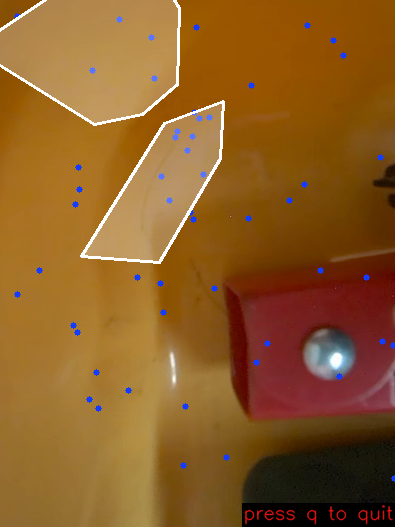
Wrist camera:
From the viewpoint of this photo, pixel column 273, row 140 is 3.7 inches away.
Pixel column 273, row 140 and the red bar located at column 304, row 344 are 2.0 inches apart.
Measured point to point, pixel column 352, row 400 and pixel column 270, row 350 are 0.8 inches apart.
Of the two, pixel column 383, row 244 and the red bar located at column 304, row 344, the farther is pixel column 383, row 244.
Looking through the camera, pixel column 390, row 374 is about 3.3 inches away.
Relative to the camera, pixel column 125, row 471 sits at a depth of 3.6 inches.
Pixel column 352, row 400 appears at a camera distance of 3.3 inches.
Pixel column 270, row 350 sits 3.2 inches from the camera.
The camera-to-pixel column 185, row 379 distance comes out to 3.8 inches.
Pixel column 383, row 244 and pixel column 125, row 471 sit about 3.1 inches from each other.
